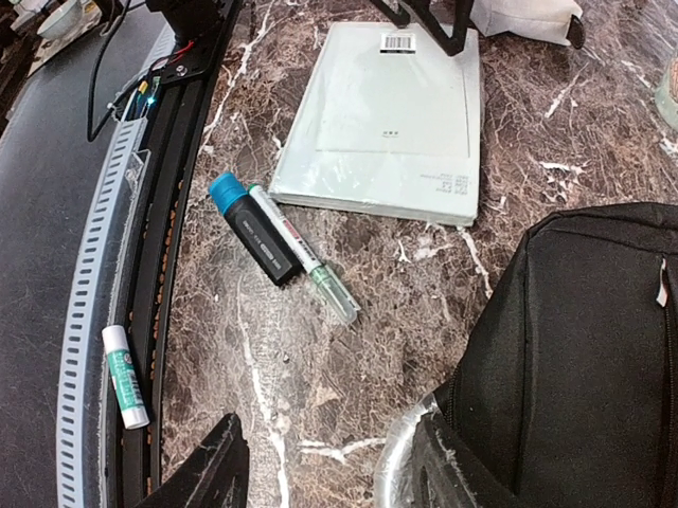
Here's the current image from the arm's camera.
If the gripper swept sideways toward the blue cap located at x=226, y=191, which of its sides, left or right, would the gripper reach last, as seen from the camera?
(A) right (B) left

B

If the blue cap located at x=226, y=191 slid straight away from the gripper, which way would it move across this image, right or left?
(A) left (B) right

A

